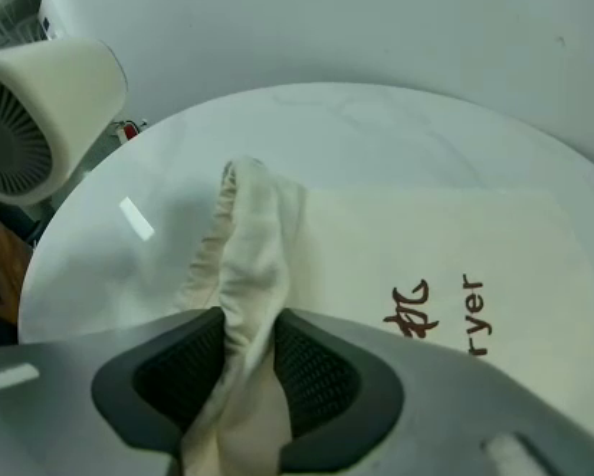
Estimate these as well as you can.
### What is the Euclidean distance between pixel (271, 125) and pixel (110, 225) (millimetres)?
I'd say 231 millimetres.

### how far is it pixel (258, 59) to pixel (125, 266)
Use millimetres.
The distance is about 477 millimetres.

### Find the distance between pixel (259, 150) and the camera. Use millimetres.
About 225 millimetres from the camera.

